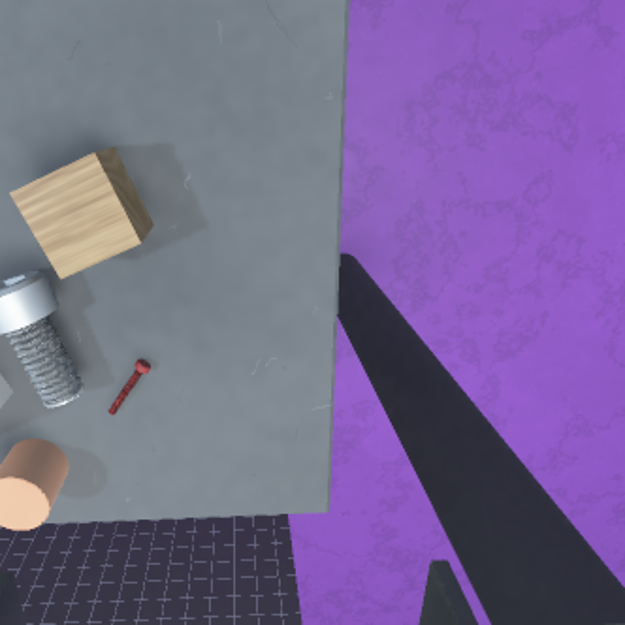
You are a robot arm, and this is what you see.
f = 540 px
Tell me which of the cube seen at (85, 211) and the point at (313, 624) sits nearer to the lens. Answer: The cube seen at (85, 211)
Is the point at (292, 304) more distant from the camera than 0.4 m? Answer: No
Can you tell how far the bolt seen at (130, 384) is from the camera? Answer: 0.244 m
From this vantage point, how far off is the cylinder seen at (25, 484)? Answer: 0.224 m
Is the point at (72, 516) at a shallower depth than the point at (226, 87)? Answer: No
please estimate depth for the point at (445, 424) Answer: 0.535 m
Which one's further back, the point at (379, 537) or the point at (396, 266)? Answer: The point at (379, 537)
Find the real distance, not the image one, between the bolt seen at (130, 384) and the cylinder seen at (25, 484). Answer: 0.065 m
